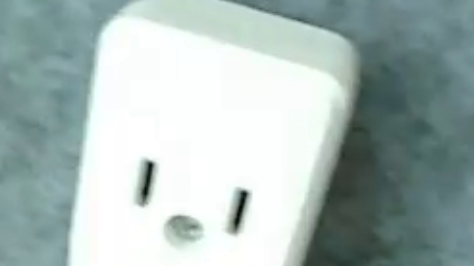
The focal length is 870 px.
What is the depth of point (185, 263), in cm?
12.9
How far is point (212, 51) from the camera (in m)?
0.12
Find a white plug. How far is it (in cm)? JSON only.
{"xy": [222, 99], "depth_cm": 11.9}
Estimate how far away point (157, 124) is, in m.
0.12
